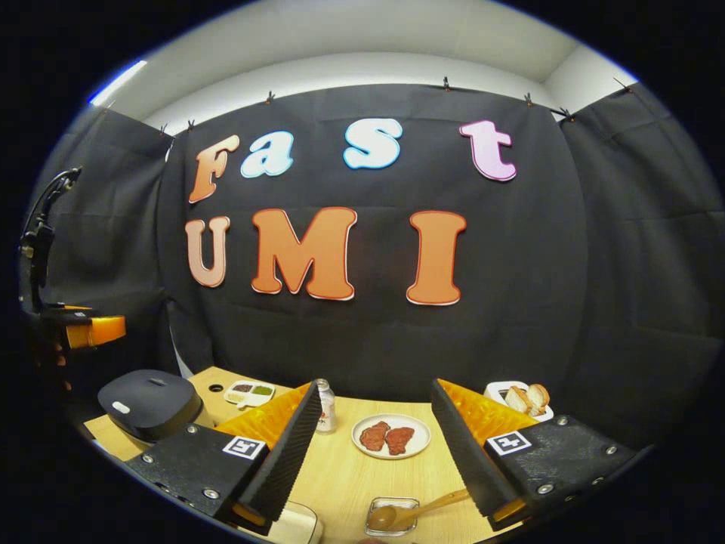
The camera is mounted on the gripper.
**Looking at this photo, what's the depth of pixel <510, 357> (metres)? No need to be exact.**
0.63 metres.

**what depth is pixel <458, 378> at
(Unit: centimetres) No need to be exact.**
66 centimetres.

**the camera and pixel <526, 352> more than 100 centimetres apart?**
No.

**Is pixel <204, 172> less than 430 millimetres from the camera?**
No.

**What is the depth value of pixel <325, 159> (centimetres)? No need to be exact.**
70 centimetres.

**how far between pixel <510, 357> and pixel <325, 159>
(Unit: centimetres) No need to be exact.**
93 centimetres.

